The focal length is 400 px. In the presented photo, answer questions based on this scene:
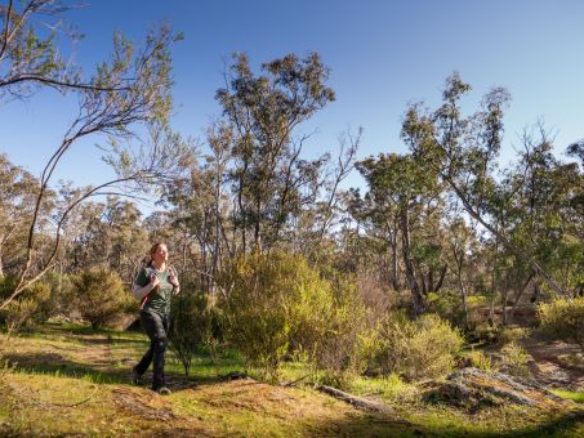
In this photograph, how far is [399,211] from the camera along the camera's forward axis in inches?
1021

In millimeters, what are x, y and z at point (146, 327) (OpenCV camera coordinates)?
(-1835, 1372, 5039)

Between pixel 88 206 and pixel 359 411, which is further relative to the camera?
pixel 88 206

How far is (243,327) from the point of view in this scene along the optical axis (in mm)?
5901

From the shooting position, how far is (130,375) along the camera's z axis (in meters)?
6.64

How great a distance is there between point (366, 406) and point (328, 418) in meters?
0.91

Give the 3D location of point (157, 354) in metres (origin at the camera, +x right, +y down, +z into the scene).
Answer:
(-1.63, 1.66, 4.87)

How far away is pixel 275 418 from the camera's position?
4306mm

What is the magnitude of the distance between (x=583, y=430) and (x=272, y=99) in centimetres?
1764

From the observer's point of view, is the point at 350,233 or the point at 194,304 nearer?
the point at 194,304

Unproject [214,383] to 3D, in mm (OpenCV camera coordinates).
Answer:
(-1078, 2293, 5572)

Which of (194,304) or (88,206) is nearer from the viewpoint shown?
(194,304)

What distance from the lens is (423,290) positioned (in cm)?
3187

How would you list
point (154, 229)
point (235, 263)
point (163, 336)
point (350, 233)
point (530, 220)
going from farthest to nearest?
point (154, 229) → point (350, 233) → point (530, 220) → point (235, 263) → point (163, 336)

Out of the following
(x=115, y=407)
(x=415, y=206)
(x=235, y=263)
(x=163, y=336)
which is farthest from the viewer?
(x=415, y=206)

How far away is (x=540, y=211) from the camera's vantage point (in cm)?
2136

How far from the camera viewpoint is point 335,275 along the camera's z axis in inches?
329

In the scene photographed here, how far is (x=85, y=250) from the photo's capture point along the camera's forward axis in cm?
4648

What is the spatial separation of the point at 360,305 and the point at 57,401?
4707mm

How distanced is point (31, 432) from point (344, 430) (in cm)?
285

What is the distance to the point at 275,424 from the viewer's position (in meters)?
4.10

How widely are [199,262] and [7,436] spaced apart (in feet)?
159

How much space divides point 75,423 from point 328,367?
3990 mm
